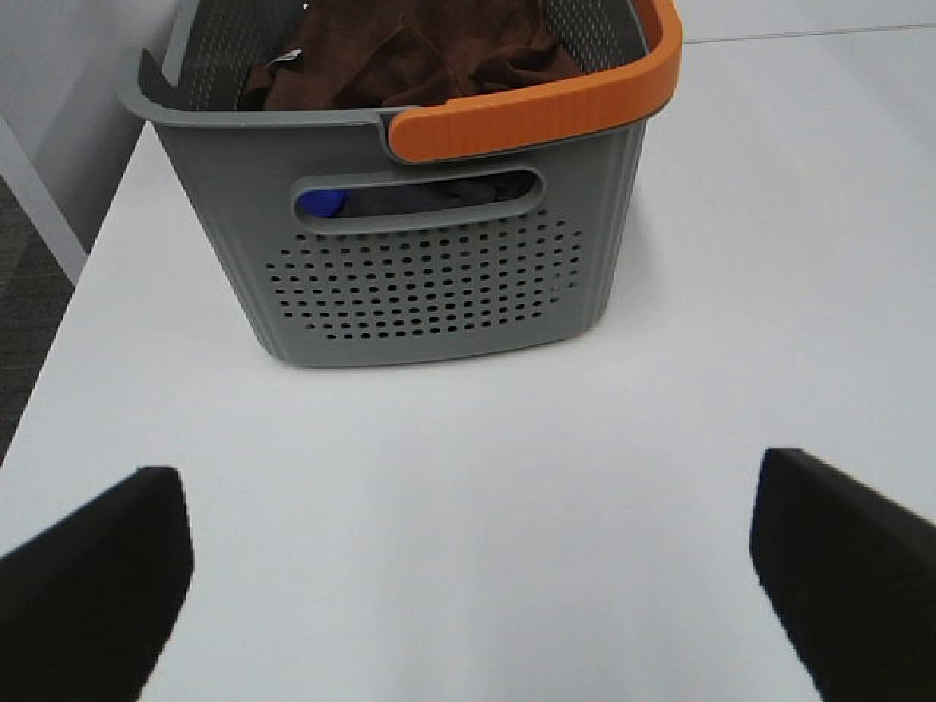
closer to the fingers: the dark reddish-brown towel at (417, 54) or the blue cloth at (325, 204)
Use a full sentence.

When the dark reddish-brown towel and the blue cloth are compared by distance to the fingertips, the closer is the blue cloth.

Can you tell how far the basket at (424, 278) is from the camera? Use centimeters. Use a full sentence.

The estimated depth of the basket from the camera is 38.9 cm.

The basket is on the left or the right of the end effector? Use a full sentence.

To center on the basket, the arm must translate left.

